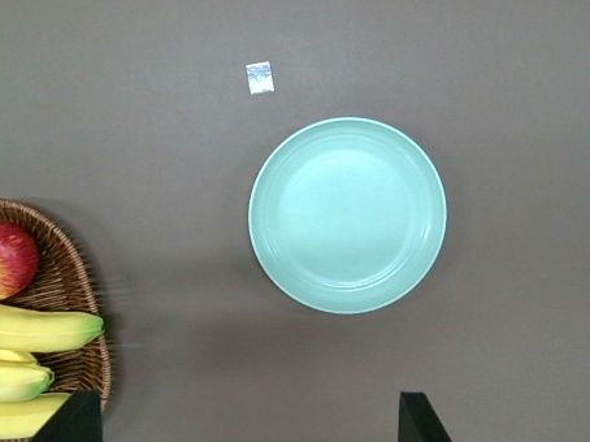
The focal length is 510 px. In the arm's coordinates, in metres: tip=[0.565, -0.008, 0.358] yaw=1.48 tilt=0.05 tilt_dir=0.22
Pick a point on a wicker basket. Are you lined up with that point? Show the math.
Wicker basket: at (61, 285)
Where the gripper would land: (268, 227)
Offset right in the image ≈ -0.212 m
Offset up in the image ≈ -0.055 m
Image right, in the arm's axes = (cos(yaw), sin(yaw)) = (cos(1.48), sin(1.48)) = (0.091, 0.996)
Image up, in the arm's axes = (-sin(yaw), cos(yaw)) = (-0.996, 0.091)
Move = offset right × image right + offset up × image up = -0.212 × (0.091, 0.996) + (-0.055) × (-0.996, 0.091) = (0.035, -0.216) m
Goal = tip + move = (0.565, -0.008) + (0.035, -0.216) = (0.600, -0.224) m
Length of the move = √(0.035² + (-0.216)²) = 0.219 m
Lined up (within 0.02 m)? 0.219 ≥ 0.02, so no
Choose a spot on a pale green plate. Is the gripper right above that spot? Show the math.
Pale green plate: at (347, 213)
Where the gripper would land: (268, 227)
Offset right in the image ≈ 0.081 m
Offset up in the image ≈ 0.010 m
Image right, in the arm's axes = (cos(yaw), sin(yaw)) = (cos(1.48), sin(1.48)) = (0.091, 0.996)
Image up, in the arm's axes = (-sin(yaw), cos(yaw)) = (-0.996, 0.091)
Move = offset right × image right + offset up × image up = 0.081 × (0.091, 0.996) + 0.010 × (-0.996, 0.091) = (-0.003, 0.082) m
Goal = tip + move = (0.565, -0.008) + (-0.003, 0.082) = (0.562, 0.074) m
Length of the move = √((-0.003)² + 0.082²) = 0.082 m
Lined up (within 0.02 m)? 0.082 ≥ 0.02, so no
